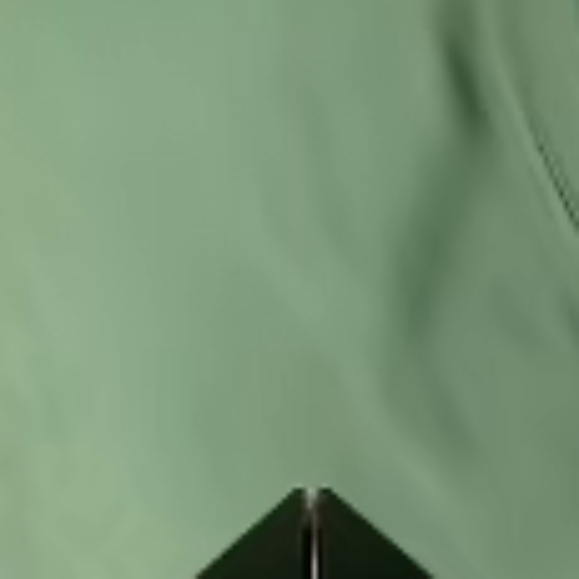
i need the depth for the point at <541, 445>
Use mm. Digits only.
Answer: 310
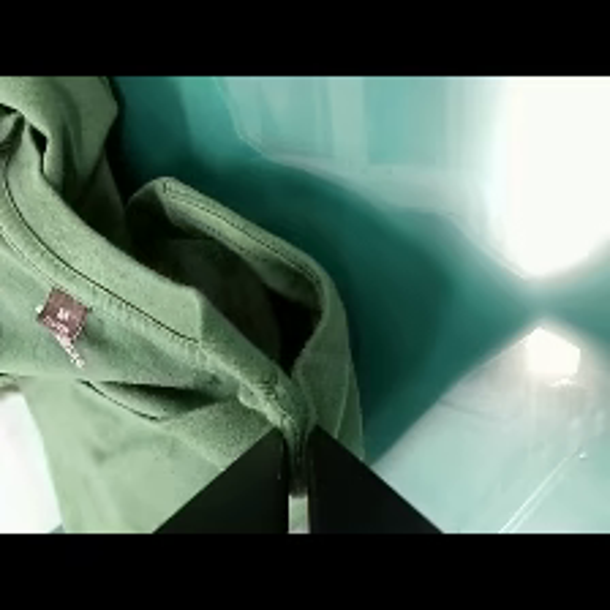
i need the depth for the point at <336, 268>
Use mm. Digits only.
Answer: 252
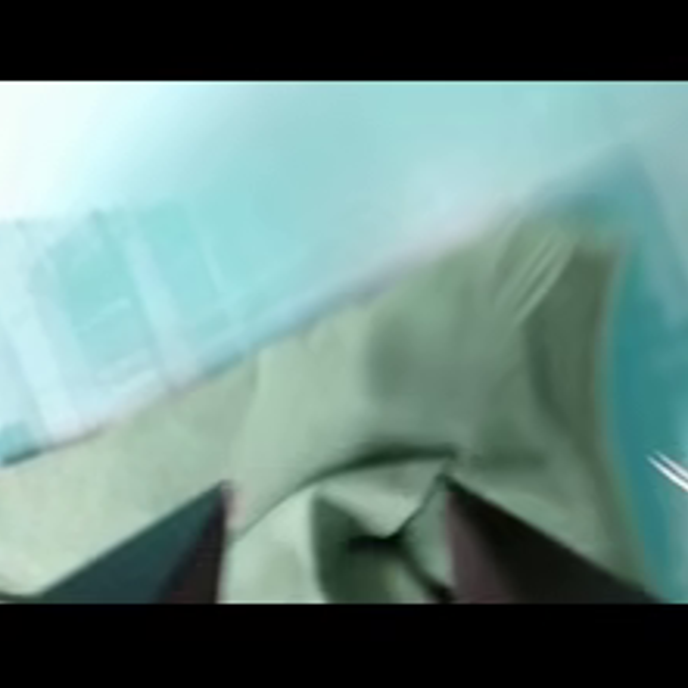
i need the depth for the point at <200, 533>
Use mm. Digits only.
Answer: 158
